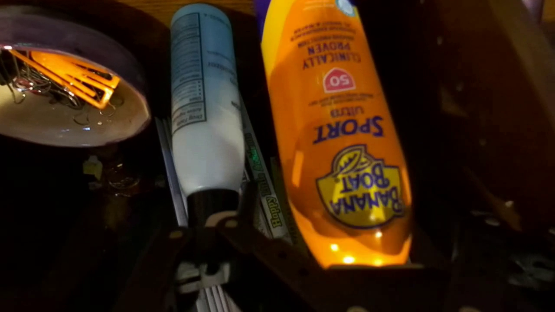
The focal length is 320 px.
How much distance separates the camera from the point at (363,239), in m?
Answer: Maybe 0.122 m.
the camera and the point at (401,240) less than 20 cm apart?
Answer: Yes
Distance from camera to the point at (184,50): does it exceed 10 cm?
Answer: Yes
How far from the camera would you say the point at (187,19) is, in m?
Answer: The camera is 0.193 m from the point at (187,19).
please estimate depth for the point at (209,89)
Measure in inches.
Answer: 6.8 in or so.
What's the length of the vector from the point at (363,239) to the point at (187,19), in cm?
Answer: I get 16.1 cm.
